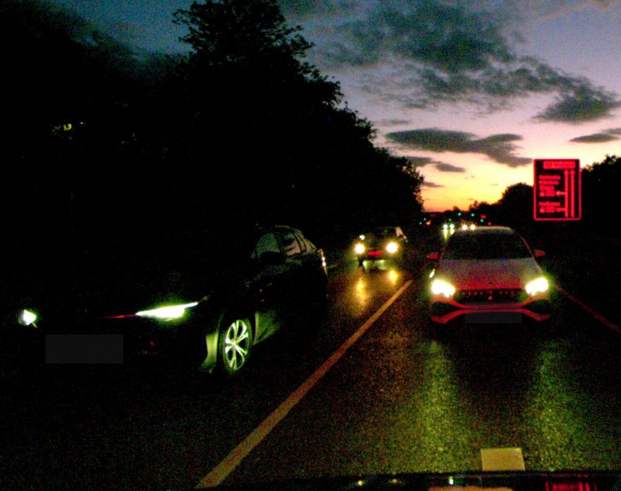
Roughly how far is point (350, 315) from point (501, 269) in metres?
3.22

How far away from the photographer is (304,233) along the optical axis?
39325 mm

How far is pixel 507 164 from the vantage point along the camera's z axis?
24.4 meters

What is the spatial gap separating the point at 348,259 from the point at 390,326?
1593 cm

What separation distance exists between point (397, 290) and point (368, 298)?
123cm

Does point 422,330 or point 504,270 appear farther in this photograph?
point 422,330

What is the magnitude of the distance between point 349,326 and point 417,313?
4.83 feet

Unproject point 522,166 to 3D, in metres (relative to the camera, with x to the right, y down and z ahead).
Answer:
(11.09, -4.17, 24.02)

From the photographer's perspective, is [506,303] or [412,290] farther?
[412,290]

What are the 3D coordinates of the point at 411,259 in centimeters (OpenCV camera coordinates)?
(452, 66, 2178)

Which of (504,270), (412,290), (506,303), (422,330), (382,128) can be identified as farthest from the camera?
(382,128)

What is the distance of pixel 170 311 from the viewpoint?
5.02 meters

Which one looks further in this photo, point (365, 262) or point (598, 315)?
point (365, 262)

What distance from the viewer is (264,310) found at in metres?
6.07

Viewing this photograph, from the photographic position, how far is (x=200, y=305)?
5.22 metres

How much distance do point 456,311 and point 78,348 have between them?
4.07 metres

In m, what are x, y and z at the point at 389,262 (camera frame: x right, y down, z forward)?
(3.41, 0.73, 20.95)

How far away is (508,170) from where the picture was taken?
79.1ft

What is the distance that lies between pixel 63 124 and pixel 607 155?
5408 centimetres

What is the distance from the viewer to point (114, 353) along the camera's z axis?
16.1 ft

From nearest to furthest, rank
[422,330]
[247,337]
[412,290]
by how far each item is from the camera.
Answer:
[247,337]
[422,330]
[412,290]

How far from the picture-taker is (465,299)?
626 centimetres

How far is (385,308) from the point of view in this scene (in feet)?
31.8
